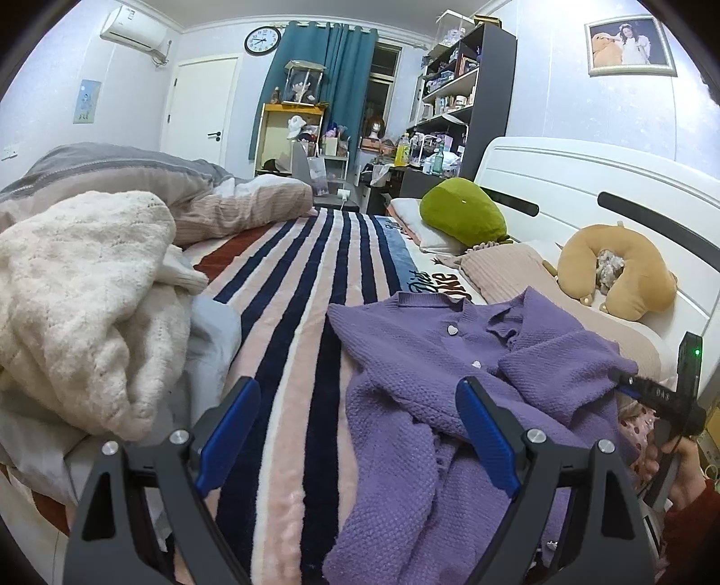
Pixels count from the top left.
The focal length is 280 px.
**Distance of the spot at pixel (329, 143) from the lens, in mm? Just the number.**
2477

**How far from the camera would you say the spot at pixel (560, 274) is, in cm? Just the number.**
63.8

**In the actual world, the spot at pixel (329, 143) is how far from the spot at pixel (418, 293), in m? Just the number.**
2.525

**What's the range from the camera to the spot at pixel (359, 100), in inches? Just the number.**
93.3

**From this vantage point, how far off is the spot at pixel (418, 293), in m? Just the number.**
0.588

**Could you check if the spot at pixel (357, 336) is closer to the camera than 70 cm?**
Yes

